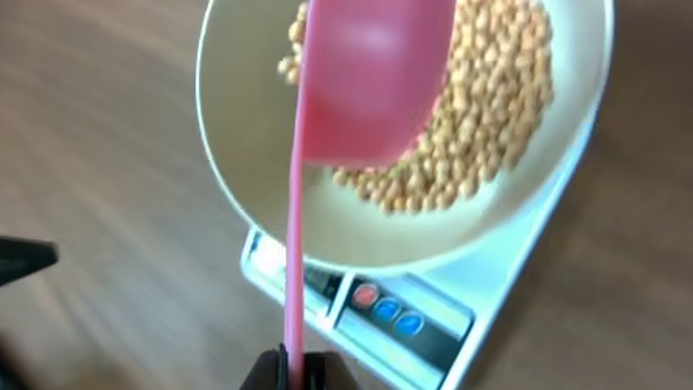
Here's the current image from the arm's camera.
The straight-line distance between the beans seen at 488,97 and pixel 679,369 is 0.14 metres.
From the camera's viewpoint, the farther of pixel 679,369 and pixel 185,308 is pixel 185,308.
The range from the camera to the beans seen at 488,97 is 0.22 metres.
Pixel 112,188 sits 0.41 metres from the camera.
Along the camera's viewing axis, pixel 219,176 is 0.22 metres out.
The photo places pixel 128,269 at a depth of 0.40 metres.
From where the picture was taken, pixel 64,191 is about 0.45 metres away.
